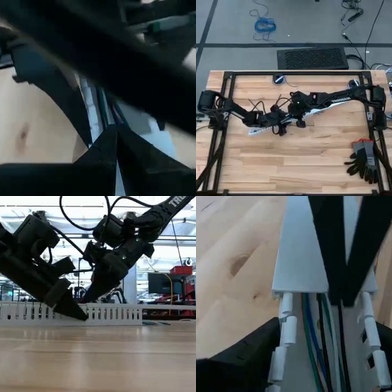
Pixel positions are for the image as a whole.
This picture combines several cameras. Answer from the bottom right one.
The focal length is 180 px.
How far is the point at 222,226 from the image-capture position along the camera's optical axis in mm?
199

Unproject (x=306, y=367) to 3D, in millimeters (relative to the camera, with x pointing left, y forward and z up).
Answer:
(-8, 107, -45)

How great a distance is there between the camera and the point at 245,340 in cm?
7.5

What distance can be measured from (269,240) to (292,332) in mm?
125

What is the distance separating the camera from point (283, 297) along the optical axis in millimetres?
94

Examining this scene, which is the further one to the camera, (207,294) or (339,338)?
(207,294)

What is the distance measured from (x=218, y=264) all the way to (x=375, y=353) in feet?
0.485

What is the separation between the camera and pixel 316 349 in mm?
108

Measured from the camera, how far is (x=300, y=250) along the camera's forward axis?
0.104 m

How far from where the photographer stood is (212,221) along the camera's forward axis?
206 mm

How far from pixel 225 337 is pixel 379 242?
110mm

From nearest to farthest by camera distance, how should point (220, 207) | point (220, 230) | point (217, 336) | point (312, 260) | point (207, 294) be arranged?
point (312, 260) → point (217, 336) → point (207, 294) → point (220, 230) → point (220, 207)

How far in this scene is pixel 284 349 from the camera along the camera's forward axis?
7.9 centimetres

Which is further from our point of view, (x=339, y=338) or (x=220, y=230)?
(x=220, y=230)

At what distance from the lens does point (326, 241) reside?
0.251 ft

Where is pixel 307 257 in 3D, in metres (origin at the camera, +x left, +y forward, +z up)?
(-0.008, 0.102, 0.021)

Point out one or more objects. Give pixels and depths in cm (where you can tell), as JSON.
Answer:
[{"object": "flat white cover", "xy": [305, 250], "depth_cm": 10.4}, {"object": "cables", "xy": [317, 345]}, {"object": "channel", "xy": [355, 336]}]

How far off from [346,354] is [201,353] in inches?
3.69
